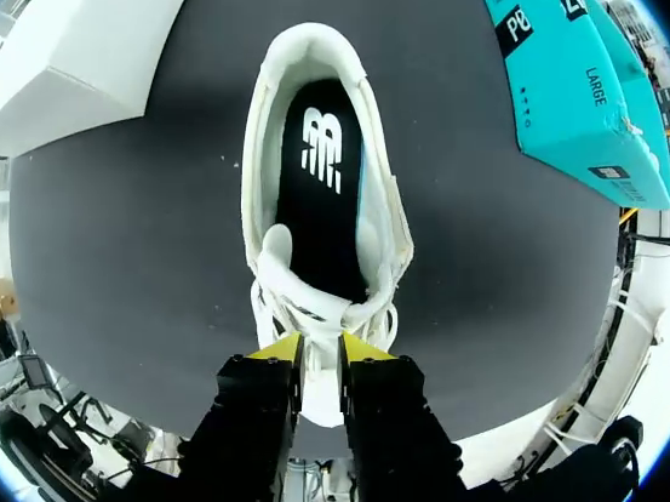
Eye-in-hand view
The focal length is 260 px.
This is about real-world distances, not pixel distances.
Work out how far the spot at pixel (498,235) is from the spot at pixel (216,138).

approximately 29.5 cm

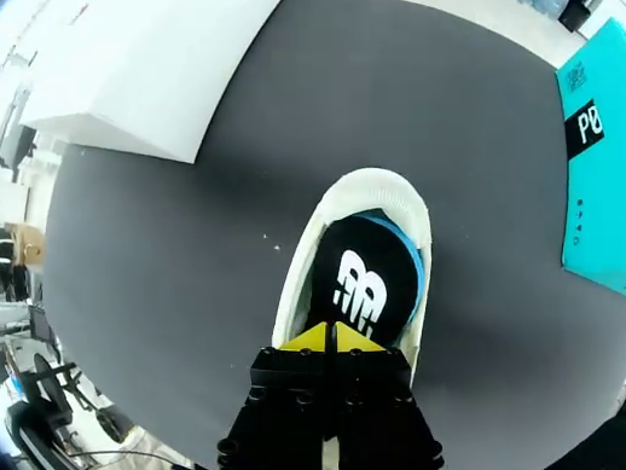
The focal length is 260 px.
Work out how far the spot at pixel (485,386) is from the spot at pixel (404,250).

approximately 21.3 cm

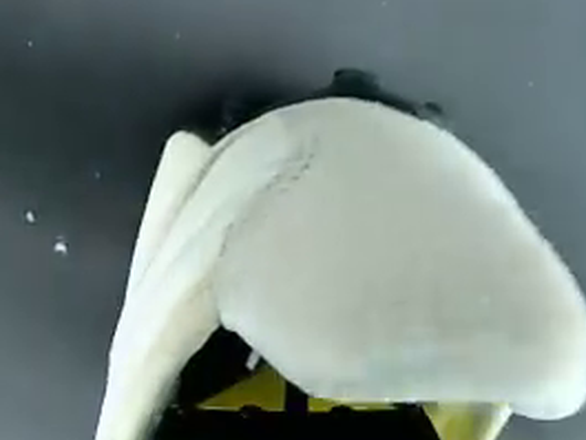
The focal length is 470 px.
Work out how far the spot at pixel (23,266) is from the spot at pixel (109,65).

approximately 7.5 cm

